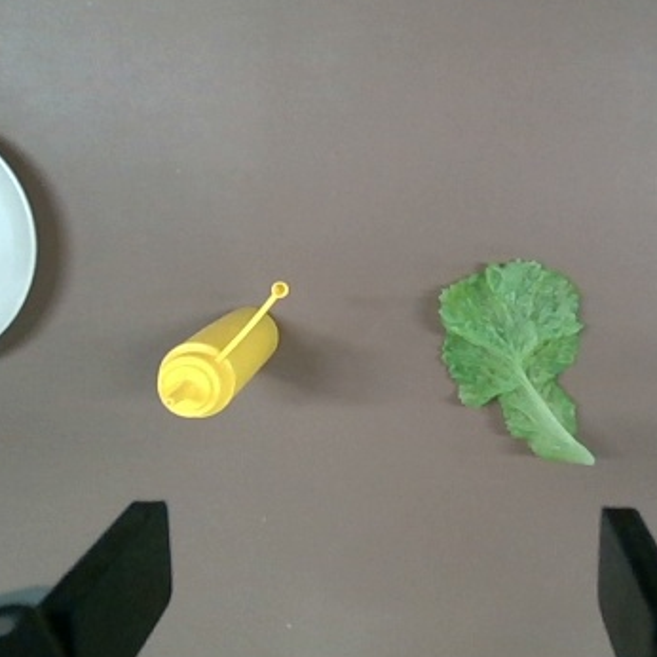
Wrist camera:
Question: If I want to set a napkin beside the yellow squeeze bottle near 219,363 on the side facing the lettuce leaf, which side of the yellow squeeze bottle near 219,363 is that in the image, left or right?
Answer: right

Question: After mirroring the image left-to-right, would the lettuce leaf sit to the left or right of the yellow squeeze bottle near 219,363?
Answer: left

